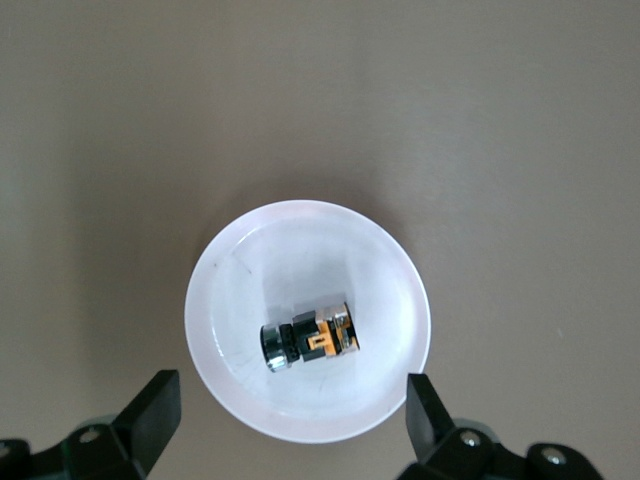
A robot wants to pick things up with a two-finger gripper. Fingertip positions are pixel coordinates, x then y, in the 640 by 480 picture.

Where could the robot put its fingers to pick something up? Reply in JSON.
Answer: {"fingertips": [[304, 298], [323, 362]]}

